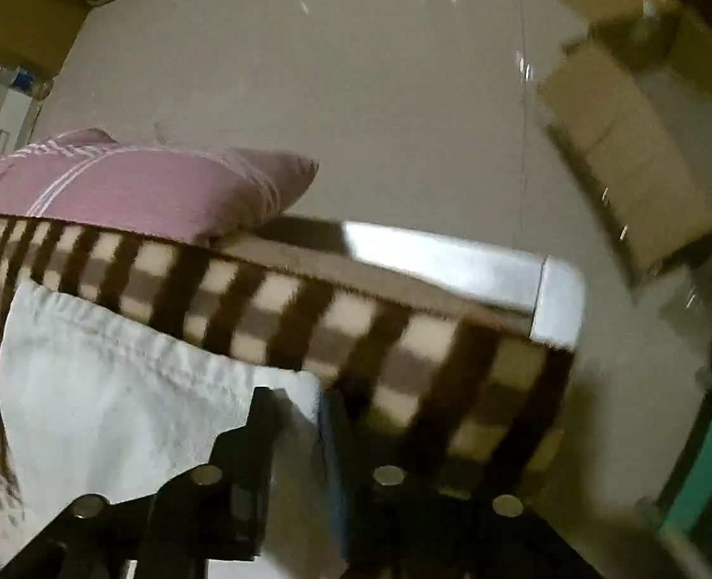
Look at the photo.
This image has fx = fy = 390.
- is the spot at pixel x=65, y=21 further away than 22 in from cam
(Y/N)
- Y
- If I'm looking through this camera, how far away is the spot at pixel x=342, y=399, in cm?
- approx. 10.4 cm
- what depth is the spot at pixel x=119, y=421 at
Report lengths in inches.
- approx. 4.5 in
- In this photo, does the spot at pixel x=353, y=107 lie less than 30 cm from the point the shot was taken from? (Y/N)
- N
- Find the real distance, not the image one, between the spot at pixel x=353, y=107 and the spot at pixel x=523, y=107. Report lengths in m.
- approx. 0.288 m
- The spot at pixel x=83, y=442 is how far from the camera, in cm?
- approx. 11.7 cm
